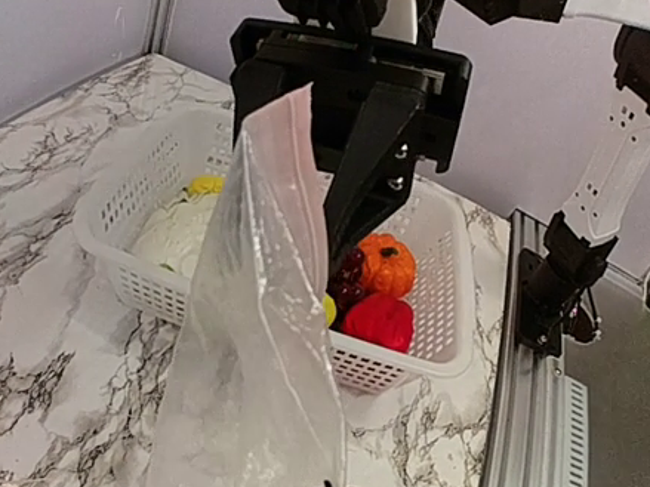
<question>Please tell me the depth of the spot at pixel [363, 150] as seen from the camera. No need to be exact.</question>
<answer>approximately 17 cm</answer>
<question>Estimate how far from the lens the spot at pixel [120, 150] is. No need to be exact.</question>
<answer>approximately 61 cm</answer>
<question>Between the spot at pixel [123, 135] and the spot at pixel [427, 416], which is nearer the lens?</question>
<answer>the spot at pixel [427, 416]</answer>
<question>Find which of the spot at pixel [594, 187] and the spot at pixel [68, 98] lies farther from the camera.</question>
<answer>the spot at pixel [68, 98]</answer>
<question>Give me the direct distance from the spot at pixel [363, 150] to the spot at pixel [427, 416]. No need to be exact.</question>
<answer>approximately 36 cm</answer>
<question>Quick one: depth of the spot at pixel [173, 107]? No need to be exact.</question>
<answer>approximately 73 cm</answer>
<question>What's the spatial distance between the spot at pixel [68, 98] and the spot at pixel [120, 150]? No need to be exact.</question>
<answer>approximately 16 cm</answer>
